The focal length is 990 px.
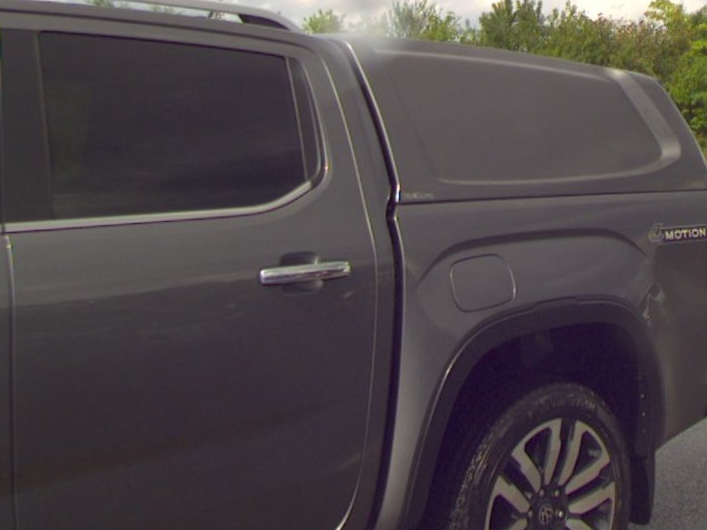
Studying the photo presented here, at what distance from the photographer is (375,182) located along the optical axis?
266 cm

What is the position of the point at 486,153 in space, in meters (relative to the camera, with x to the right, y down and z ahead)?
(0.40, -0.33, 2.98)

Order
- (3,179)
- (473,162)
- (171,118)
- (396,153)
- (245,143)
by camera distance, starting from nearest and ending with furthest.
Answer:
(3,179) < (171,118) < (245,143) < (396,153) < (473,162)

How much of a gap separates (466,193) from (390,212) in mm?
319

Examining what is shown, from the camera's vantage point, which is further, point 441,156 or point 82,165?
point 441,156

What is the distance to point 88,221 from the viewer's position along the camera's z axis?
2.23 meters

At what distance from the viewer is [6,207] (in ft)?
7.06

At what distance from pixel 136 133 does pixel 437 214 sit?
2.81 feet

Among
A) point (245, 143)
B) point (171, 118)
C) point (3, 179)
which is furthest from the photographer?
point (245, 143)

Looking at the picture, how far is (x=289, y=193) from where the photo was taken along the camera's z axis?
2.72 m

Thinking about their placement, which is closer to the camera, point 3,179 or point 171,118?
point 3,179

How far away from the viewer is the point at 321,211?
2.53 m

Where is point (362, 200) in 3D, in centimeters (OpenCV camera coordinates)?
(3, -17, 264)

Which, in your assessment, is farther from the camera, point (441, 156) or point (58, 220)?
point (441, 156)

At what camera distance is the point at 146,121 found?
8.29ft

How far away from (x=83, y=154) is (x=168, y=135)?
186 mm

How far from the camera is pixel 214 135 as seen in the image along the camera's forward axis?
247 centimetres

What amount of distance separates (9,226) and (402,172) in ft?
3.68

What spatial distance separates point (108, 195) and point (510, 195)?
3.98 feet

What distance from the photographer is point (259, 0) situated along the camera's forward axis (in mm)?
2696

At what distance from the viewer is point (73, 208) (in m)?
2.25

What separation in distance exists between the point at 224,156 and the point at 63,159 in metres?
0.36

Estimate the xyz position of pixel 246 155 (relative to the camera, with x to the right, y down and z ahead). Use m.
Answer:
(-0.26, -0.26, 2.46)
